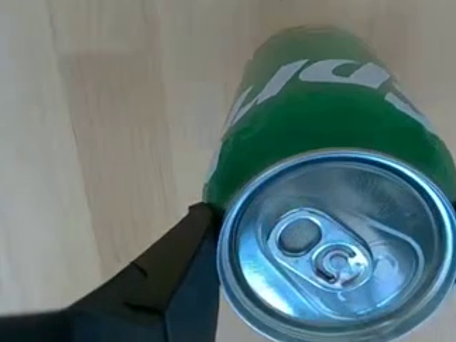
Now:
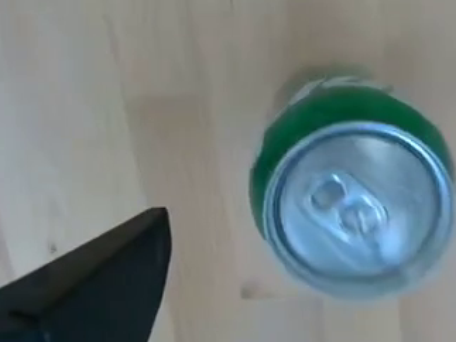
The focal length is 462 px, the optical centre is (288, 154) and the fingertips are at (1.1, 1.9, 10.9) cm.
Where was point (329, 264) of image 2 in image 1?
[294, 310]
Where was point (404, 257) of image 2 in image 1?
[389, 311]
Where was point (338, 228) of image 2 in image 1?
[310, 273]
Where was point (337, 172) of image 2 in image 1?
[312, 208]
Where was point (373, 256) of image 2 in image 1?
[351, 306]
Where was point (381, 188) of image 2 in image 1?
[368, 230]
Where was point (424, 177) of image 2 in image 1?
[425, 215]
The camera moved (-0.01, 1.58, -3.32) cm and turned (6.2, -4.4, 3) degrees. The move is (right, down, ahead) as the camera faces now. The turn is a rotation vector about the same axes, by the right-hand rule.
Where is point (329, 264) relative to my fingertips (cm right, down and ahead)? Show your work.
Same point in image 1: (294, 310)
Lens distortion: small
With the camera's turn undone = (294, 310) rotated by (-6.2, 4.4, -3) degrees = (341, 367)
Disparity in y = 367 - 264 = 103 px
Pixels from centre = 367 - 154 = 213 px
Depth = (focal length · move down - pixels from centre · move ahead) / disparity = (462 · 1.58 - 213 · (-3.32)) / 103 = (729.96 - (-707.16)) / 103 = 1437.12 / 103 = 14.0 cm
Right of the camera = (x - centre x) · depth / focal length = (329 - 288) · 14.0 / 462 = 1.2 cm
Down from the camera = (y - centre y) · depth / focal length = (264 - 154) · 14.0 / 462 = 3.3 cm
From the fingertips = (right, down, depth) - fingertips = (1.2, 3.3, 14.0) - (1.1, 1.9, 10.9) = (0.1, 1.4, 3.1) cm
Between the fingers? no
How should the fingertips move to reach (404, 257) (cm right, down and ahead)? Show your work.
Same point in image 1: (389, 311)
Lens distortion: small
With the camera's turn undone = (389, 311) rotated by (-6.2, 4.4, -3) degrees = (442, 366)
Disparity in y = 366 - 257 = 109 px
Pixels from centre = 366 - 154 = 212 px
Depth = (focal length · move down - pixels from centre · move ahead) / disparity = (462 · 1.58 - 212 · (-3.32)) / 109 = (729.96 - (-703.84)) / 109 = 1433.8 / 109 = 13.2 cm
Right of the camera = (x - centre x) · depth / focal length = (404 - 288) · 13.2 / 462 = 3.3 cm
Down from the camera = (y - centre y) · depth / focal length = (257 - 154) · 13.2 / 462 = 2.9 cm
From the fingertips = (right, down, depth) - fingertips = (3.3, 2.9, 13.2) - (1.1, 1.9, 10.9) = (2.2, 1.0, 2.3) cm
Between the fingers? no
